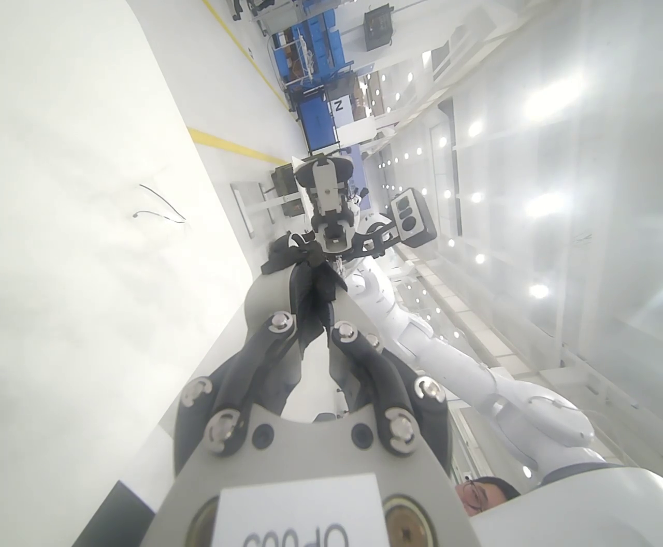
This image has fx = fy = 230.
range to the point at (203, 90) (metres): 2.0
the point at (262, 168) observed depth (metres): 2.9
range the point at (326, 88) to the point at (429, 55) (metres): 2.5
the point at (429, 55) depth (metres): 5.3
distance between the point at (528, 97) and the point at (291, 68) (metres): 4.6
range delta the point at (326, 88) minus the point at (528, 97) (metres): 1.5
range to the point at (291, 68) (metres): 5.1
